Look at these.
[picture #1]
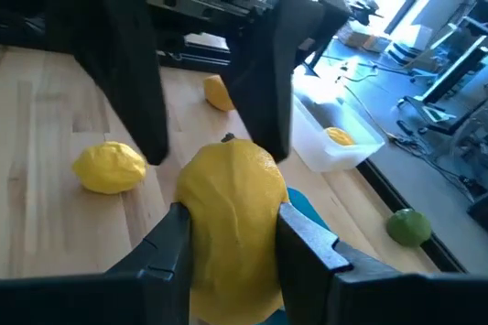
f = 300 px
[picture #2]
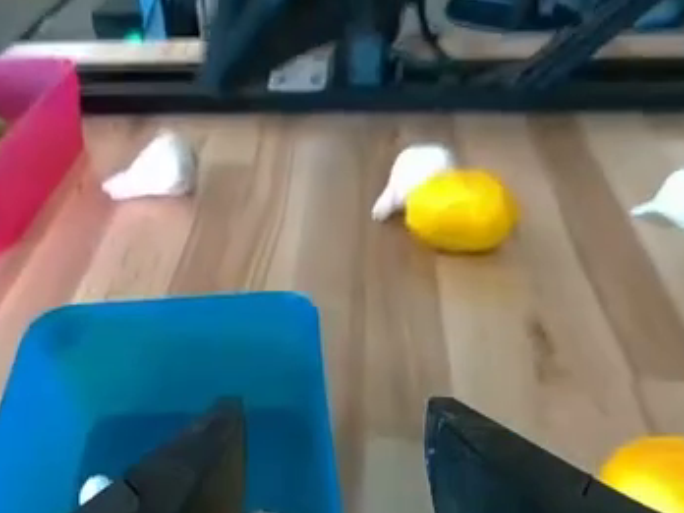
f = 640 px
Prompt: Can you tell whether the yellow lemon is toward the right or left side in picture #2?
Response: right

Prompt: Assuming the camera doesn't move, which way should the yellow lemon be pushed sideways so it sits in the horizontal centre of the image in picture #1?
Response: right

